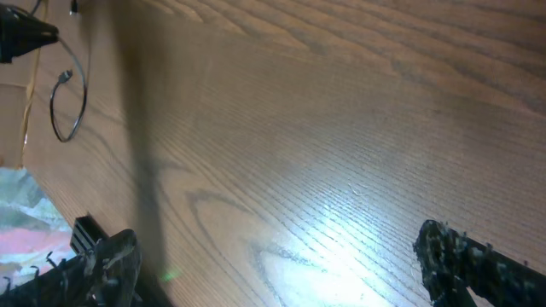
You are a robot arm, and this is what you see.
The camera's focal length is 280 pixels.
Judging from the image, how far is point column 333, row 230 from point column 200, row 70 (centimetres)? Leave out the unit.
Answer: 24.8
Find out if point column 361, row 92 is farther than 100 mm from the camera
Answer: yes
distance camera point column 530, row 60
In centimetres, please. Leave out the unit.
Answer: 18.3
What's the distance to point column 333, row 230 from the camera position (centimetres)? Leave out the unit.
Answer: 25.6
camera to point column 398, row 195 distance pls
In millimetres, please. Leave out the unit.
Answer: 226
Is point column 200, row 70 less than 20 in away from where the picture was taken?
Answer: yes
